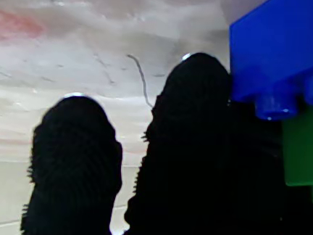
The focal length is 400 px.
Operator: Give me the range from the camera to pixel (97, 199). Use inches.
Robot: 4.1
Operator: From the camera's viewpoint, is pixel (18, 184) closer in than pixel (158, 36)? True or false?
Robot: False
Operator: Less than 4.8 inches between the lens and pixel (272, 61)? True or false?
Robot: True
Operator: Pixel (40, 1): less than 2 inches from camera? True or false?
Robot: False
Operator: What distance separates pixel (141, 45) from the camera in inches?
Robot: 4.4
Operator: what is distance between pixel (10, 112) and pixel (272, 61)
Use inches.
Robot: 6.2
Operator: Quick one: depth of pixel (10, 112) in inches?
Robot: 8.1
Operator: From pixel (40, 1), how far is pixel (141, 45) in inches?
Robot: 1.2
